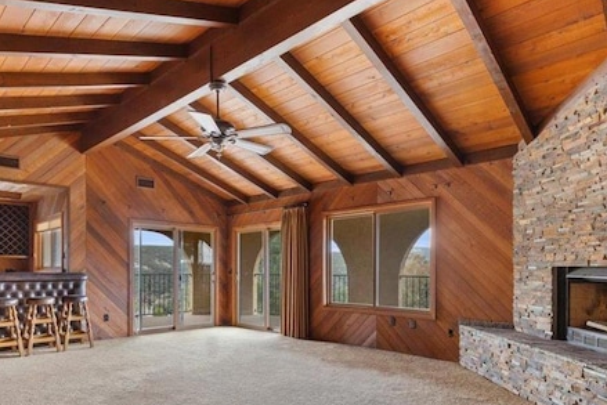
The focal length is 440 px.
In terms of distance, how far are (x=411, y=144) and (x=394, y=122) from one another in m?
0.50

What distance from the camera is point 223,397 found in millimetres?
3885

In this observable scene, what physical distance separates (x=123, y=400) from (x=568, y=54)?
16.0 feet

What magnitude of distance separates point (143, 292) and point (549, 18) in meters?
6.98

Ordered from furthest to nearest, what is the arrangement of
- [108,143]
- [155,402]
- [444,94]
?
[108,143]
[444,94]
[155,402]

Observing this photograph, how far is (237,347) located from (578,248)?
14.7 ft

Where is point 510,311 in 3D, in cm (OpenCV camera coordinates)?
(239, 128, 523)

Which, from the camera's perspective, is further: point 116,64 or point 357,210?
point 357,210

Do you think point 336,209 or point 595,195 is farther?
point 336,209

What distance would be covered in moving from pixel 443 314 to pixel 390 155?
7.34 feet

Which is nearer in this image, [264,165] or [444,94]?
[444,94]

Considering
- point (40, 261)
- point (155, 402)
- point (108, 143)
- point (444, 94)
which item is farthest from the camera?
point (40, 261)

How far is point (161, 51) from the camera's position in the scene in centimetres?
470

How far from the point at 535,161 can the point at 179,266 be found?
19.9ft

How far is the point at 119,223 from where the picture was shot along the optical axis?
24.6 feet

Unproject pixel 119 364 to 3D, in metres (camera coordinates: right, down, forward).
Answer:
(-2.25, 1.97, 5.17)

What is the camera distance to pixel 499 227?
543 centimetres

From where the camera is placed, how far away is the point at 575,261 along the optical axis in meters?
4.07

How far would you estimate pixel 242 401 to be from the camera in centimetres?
377

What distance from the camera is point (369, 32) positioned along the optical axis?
13.9 ft

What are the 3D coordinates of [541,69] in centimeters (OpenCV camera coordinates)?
(213, -118, 425)

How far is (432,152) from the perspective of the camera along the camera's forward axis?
5970mm

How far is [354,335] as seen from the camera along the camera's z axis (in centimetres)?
679
